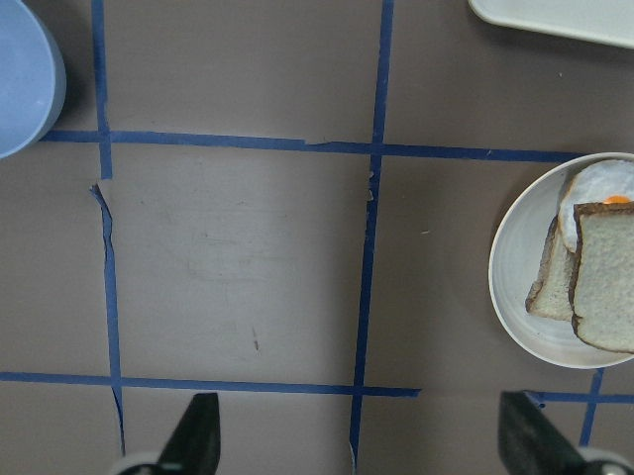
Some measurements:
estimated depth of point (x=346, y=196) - 41.7 cm.
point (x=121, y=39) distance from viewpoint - 38.5 cm.
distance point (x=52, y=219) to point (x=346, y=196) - 26.7 cm.
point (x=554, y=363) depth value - 42.8 cm.
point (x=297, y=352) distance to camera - 45.0 cm.
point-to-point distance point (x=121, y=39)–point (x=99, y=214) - 15.3 cm.
